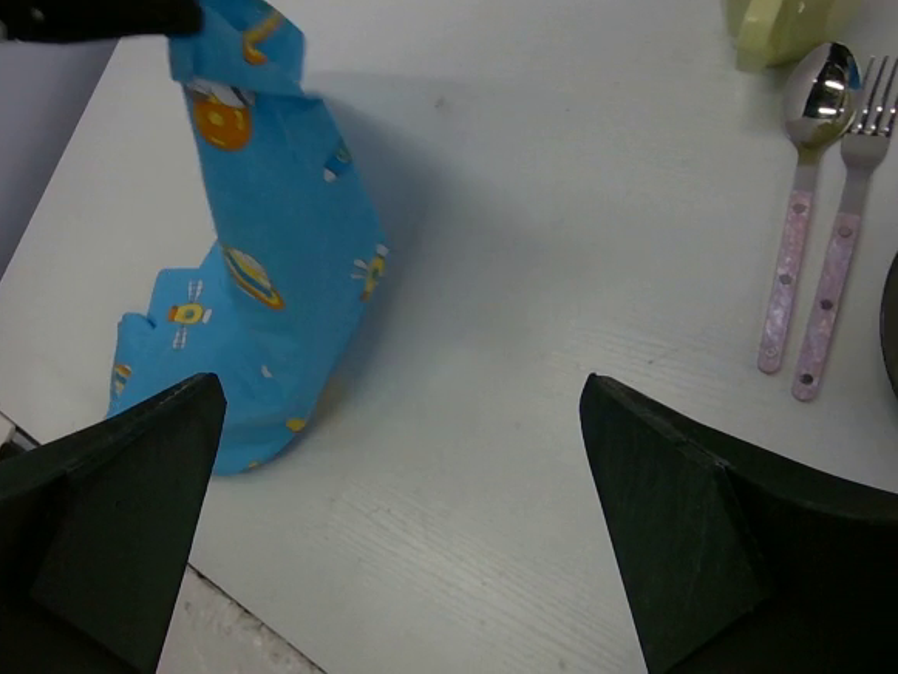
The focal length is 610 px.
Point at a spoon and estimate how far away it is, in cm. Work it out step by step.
Location: (821, 87)
Edges: (765, 371), (831, 43)
Apparent span = sqrt((831 - 765)^2 + (371 - 43)^2) = 335 px
True span: about 20.7 cm
Distance from the camera = focal length * true span / apparent span = 610 * 20.7 / 335 = 37.7 cm
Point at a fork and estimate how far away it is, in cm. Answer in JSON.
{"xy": [869, 136], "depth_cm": 37.0}
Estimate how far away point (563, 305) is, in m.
0.427
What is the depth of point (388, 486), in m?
0.446
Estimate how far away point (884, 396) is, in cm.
33.6
